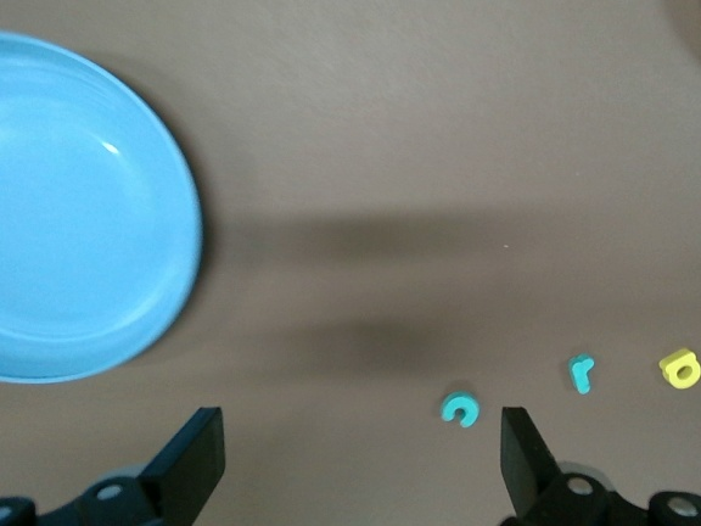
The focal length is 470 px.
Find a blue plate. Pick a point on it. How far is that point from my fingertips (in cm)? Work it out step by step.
Where the fingertips would meet: pixel (363, 417), depth ≈ 16.4 cm
Blue plate: pixel (101, 228), depth ≈ 28.7 cm
Forward = object depth - fingertip depth = 28.7 - 16.4 = 12.3 cm
Right of the fingertips ≈ -16.9 cm
Down from the fingertips ≈ -6.9 cm
Distance = sqrt(forward^2 + right^2 + down^2) = sqrt(12.3^2 + (-16.9)^2 + (-6.9)^2) = 22.0 cm
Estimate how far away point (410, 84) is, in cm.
28.9
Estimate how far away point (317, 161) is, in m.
0.294
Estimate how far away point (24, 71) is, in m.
0.263
